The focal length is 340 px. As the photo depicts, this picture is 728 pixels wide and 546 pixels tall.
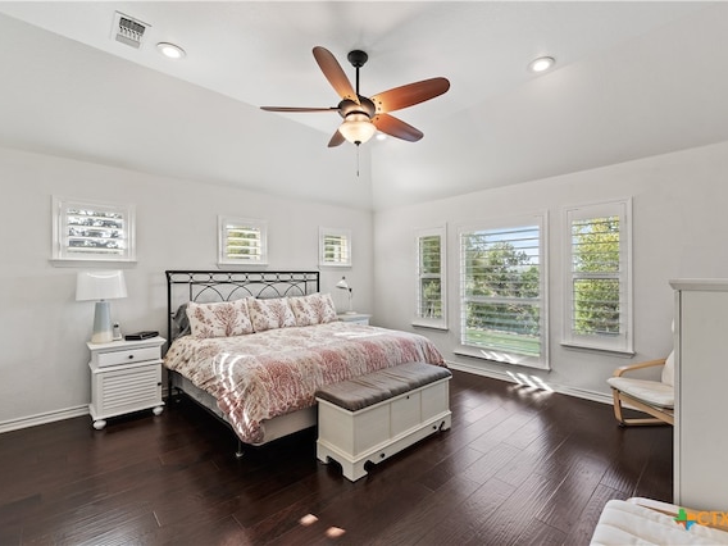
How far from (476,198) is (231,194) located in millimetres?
3399

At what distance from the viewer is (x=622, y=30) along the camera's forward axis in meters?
2.38

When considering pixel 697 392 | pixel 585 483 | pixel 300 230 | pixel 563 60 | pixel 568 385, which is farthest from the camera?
pixel 300 230

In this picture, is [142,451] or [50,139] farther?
[50,139]

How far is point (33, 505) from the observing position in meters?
2.15

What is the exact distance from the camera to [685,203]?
3.19 m

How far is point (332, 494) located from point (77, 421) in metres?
2.85

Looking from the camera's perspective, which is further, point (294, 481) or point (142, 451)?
point (142, 451)

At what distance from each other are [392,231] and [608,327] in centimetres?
351

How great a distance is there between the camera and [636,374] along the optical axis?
3433 millimetres

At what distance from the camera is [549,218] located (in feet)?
13.5

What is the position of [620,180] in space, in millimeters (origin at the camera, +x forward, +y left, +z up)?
(3563, -2755, 994)

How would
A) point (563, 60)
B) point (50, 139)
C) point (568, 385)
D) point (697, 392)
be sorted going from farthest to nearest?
point (568, 385)
point (50, 139)
point (563, 60)
point (697, 392)

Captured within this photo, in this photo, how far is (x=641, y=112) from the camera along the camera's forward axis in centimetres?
302

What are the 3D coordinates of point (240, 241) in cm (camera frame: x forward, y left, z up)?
(473, 169, 43)

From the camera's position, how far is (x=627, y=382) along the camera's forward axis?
3.01m

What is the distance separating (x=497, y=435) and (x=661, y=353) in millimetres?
1930

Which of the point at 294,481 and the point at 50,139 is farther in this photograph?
the point at 50,139

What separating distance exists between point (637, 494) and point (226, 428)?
324cm

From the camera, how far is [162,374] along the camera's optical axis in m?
3.92

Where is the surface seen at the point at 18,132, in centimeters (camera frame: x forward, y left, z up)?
(315, 310, 126)

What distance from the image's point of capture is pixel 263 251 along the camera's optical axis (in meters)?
4.91

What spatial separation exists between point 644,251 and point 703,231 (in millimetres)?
468
